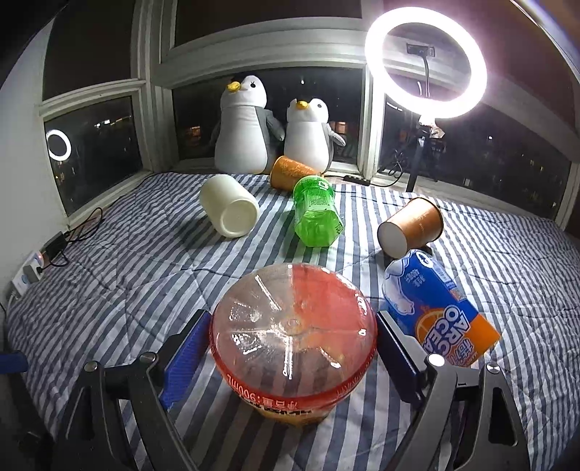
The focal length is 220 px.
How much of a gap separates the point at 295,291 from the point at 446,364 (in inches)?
3.15

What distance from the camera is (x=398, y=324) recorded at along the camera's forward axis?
0.190m

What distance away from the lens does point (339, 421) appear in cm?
13.3

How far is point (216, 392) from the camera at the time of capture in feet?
0.497

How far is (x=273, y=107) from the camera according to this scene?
1.820ft

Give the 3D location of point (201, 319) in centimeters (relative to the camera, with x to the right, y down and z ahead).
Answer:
(-4.6, 3.5, 10.4)

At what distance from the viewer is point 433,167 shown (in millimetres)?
541

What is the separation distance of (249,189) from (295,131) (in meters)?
0.191

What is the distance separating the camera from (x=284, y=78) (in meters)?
0.499

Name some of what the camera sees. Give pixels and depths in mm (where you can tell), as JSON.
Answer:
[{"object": "orange-printed clear plastic cup", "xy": [293, 341]}, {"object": "blue-orange carton", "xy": [439, 308], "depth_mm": 151}, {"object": "ring light", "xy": [426, 61]}]

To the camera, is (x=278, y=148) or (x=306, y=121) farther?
(x=278, y=148)

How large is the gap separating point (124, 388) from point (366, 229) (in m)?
0.359

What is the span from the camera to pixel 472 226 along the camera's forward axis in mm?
363

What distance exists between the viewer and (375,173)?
578 millimetres

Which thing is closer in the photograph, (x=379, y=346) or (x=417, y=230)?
(x=379, y=346)

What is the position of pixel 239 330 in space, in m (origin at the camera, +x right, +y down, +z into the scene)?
(-0.023, 0.036, 0.094)

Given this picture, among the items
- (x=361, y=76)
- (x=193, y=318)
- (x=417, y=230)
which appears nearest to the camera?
(x=193, y=318)

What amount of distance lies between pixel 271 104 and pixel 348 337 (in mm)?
659
